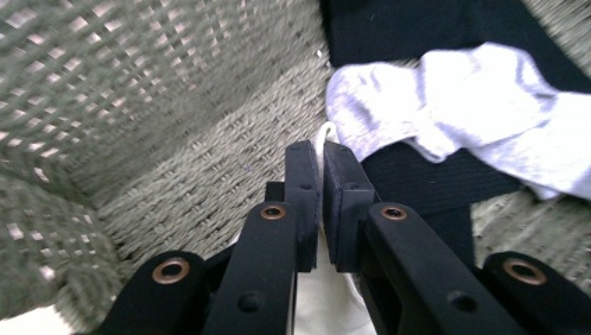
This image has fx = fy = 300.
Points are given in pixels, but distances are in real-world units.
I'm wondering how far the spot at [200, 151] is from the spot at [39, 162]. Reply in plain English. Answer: A straight line from the spot at [39, 162] to the spot at [200, 151] would be 3.4 in long.
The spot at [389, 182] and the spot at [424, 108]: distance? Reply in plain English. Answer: The distance from the spot at [389, 182] to the spot at [424, 108] is 2.0 in.
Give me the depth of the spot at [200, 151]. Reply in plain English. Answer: The spot at [200, 151] lies at roughly 7.9 in from the camera.
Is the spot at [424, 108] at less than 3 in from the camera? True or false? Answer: False
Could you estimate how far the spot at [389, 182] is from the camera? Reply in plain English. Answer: In this image, the depth of the spot at [389, 182] is roughly 7.3 in.
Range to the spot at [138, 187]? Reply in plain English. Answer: The distance between the lens and the spot at [138, 187] is 7.6 in.
